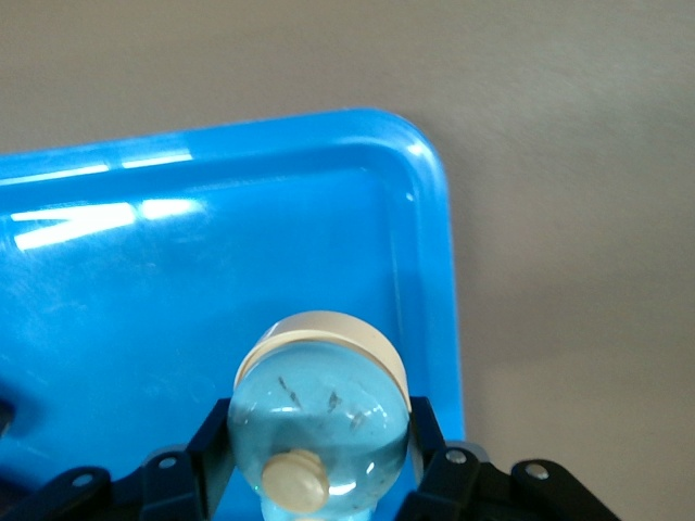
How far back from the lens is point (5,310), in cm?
~23.4 cm

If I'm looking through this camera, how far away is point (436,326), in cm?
~18.9 cm

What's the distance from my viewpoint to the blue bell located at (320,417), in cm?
~11.4 cm

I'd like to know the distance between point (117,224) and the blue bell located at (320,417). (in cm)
~16.7 cm

